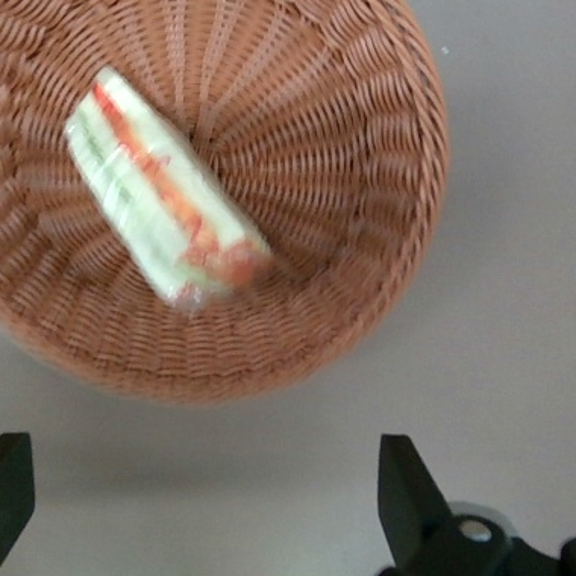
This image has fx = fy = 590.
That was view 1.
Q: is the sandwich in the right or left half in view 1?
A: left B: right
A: A
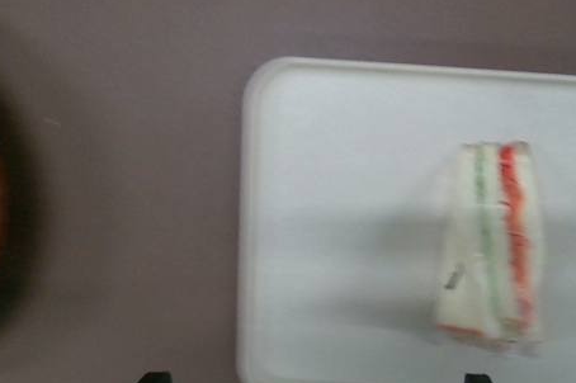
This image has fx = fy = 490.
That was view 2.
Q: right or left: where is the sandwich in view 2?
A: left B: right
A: B
